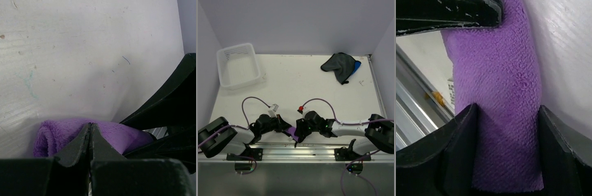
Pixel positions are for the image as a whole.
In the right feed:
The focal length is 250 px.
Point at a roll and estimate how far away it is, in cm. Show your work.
Location: (495, 58)
Opposite edges: (453, 74), (538, 59)
Size in the image = sqrt((538 - 453)^2 + (74 - 59)^2) = 86 px
Actual size ≈ 4.9 cm
Distance = focal length * actual size / size in the image = 250 * 4.9 / 86 = 14.2 cm
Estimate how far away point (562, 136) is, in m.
0.09
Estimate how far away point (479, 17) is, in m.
0.13
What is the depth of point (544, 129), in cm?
11.4
